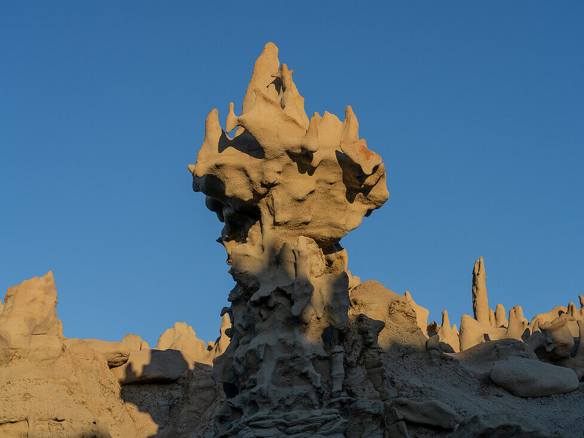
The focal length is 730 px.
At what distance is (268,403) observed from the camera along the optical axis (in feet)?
30.0

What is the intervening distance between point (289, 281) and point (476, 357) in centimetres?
579

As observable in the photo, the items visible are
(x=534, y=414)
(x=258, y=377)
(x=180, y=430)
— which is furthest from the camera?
(x=180, y=430)

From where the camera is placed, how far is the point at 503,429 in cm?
900

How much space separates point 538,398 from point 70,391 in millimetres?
7656

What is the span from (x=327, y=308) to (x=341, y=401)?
1.26 meters

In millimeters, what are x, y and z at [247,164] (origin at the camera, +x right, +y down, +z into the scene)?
(-623, -775, 10351)

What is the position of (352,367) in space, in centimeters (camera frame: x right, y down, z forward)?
(85, 207, 1023)

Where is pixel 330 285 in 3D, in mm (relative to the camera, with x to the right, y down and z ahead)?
(527, 913, 10096)

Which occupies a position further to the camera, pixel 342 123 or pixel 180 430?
pixel 180 430

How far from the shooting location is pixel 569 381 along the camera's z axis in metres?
12.0

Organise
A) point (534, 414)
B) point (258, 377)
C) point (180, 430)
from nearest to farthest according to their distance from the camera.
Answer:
point (258, 377) → point (534, 414) → point (180, 430)

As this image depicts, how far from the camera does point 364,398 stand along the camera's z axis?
994 centimetres

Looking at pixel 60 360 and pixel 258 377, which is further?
pixel 60 360

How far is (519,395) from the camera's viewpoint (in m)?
12.0

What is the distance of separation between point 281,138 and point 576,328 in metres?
9.17

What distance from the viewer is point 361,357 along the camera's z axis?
34.2ft

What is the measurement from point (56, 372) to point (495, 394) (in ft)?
23.5

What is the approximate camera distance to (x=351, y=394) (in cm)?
994

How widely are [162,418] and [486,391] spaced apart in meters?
5.83

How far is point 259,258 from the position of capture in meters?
10.3

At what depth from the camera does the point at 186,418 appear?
13499 mm

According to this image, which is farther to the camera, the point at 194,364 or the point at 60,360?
the point at 194,364
